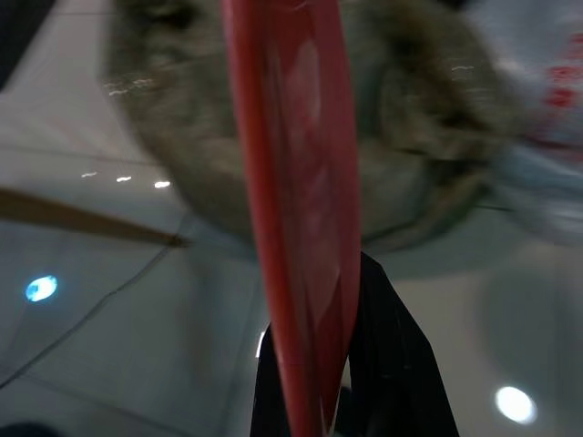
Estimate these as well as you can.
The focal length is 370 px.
(1) How far back from the lens is the surface at (171, 419)? Give it in mm. Tell me briefly.
Solution: 803 millimeters.
(2) So how far away from us is the surface at (156, 278) in this picture? Give it in mm. Answer in a sentence.
Solution: I'd estimate 904 millimeters.
(3) Which is closest to the camera between the surface at (568, 58) and the surface at (215, 317)? Answer in a sentence.
Solution: I'd say the surface at (568, 58).
(4) The surface at (173, 247) farther than the surface at (252, 53) by? Give it in mm. Tell me briefly.
Solution: by 858 millimeters
